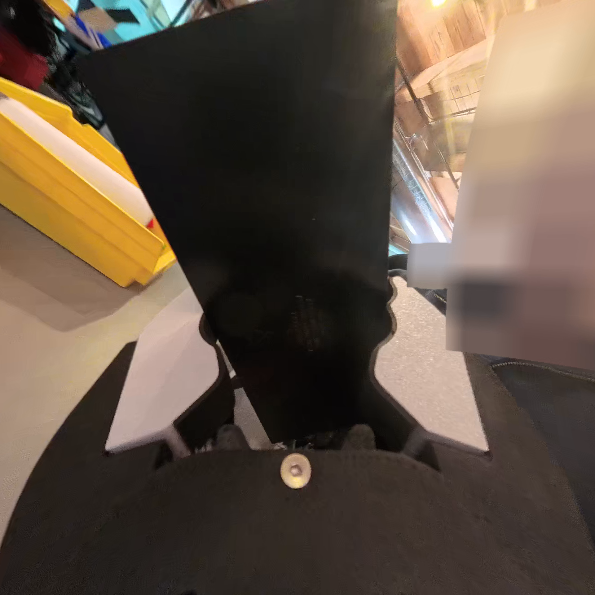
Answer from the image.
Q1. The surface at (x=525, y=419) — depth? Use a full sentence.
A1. From where the picture was taken, the surface at (x=525, y=419) is about 0.062 m away.

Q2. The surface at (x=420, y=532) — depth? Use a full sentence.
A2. From where the picture was taken, the surface at (x=420, y=532) is about 0.041 m away.

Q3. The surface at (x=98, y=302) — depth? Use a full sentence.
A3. From where the picture was taken, the surface at (x=98, y=302) is about 0.319 m away.

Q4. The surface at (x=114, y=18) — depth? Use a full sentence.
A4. From where the picture was taken, the surface at (x=114, y=18) is about 2.411 m away.

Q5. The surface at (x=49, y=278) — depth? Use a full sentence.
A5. From where the picture was taken, the surface at (x=49, y=278) is about 0.292 m away.

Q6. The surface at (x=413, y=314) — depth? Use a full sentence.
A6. From where the picture was taken, the surface at (x=413, y=314) is about 0.096 m away.

